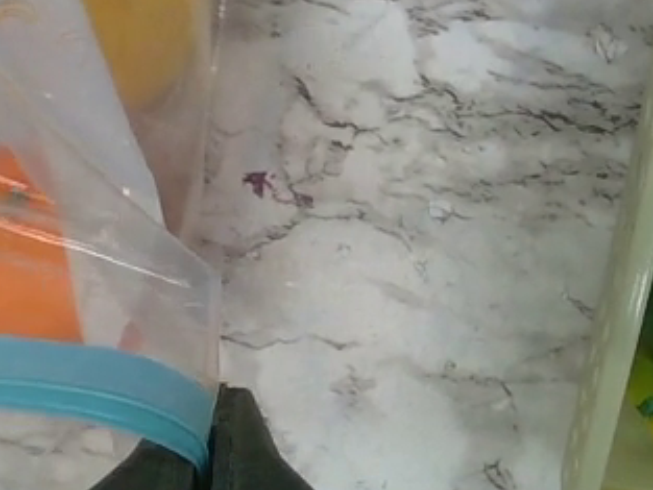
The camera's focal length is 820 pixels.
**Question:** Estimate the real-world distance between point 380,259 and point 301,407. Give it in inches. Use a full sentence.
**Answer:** The Euclidean distance from point 380,259 to point 301,407 measures 2.7 inches.

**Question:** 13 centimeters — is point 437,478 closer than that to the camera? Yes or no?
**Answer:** No

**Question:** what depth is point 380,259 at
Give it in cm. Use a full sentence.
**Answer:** The distance from the camera to point 380,259 is 28.3 centimeters.

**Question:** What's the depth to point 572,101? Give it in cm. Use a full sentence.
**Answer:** From the lens, point 572,101 is about 25.5 centimeters away.

